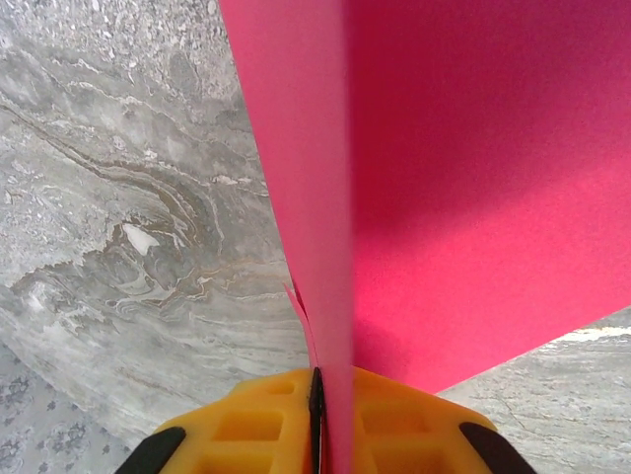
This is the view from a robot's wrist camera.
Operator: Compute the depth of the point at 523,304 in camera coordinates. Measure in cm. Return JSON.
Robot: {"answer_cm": 10.6}
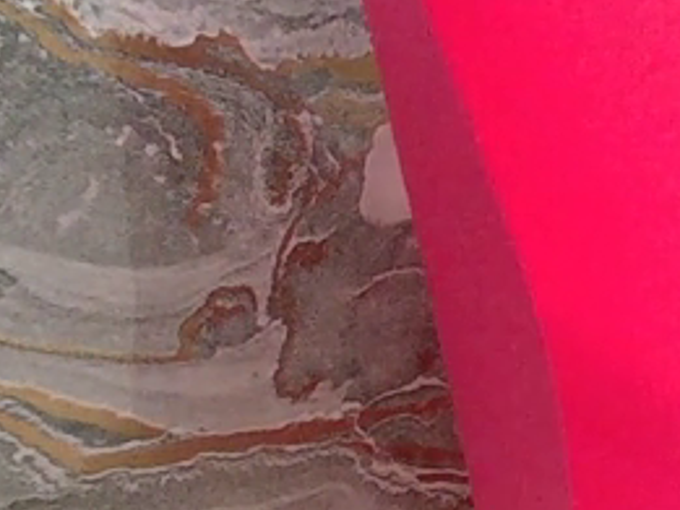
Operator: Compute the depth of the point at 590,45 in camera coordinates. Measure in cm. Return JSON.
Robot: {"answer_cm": 9.9}
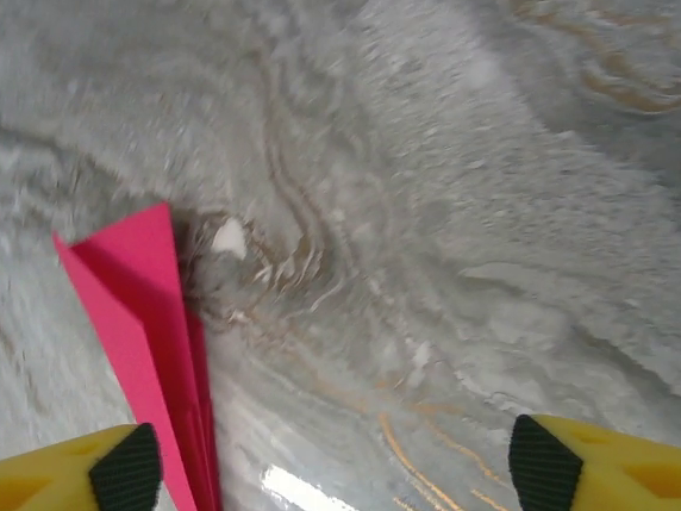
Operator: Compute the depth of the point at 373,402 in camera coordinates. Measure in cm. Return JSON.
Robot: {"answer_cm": 17.4}
